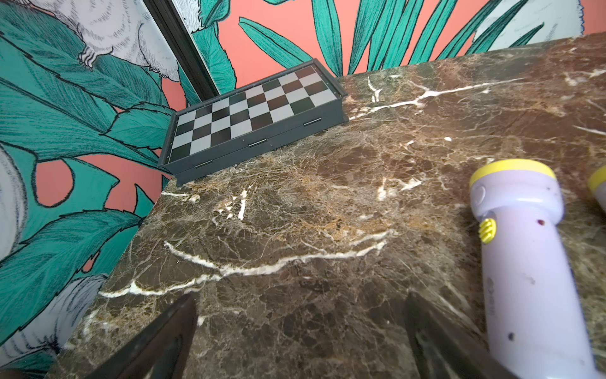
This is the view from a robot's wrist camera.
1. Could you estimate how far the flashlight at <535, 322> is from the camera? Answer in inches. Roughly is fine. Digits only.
4
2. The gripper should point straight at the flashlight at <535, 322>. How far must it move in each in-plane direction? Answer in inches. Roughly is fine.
right by 5, down by 1
